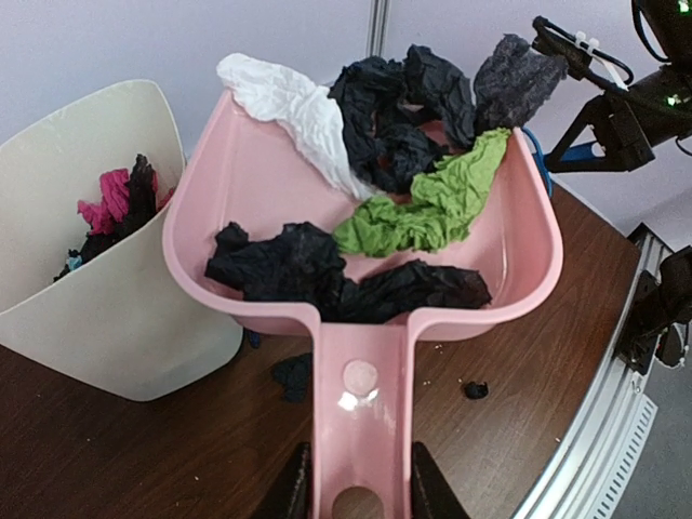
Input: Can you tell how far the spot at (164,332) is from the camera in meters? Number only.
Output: 0.259
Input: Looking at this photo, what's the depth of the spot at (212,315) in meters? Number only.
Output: 0.298
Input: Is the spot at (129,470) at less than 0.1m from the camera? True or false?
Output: False
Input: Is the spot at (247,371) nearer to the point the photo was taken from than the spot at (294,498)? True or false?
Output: False
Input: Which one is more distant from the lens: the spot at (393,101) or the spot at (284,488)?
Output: spot at (393,101)
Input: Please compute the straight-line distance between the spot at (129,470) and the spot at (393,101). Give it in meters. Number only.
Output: 0.445
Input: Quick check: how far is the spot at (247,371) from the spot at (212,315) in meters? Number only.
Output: 0.126
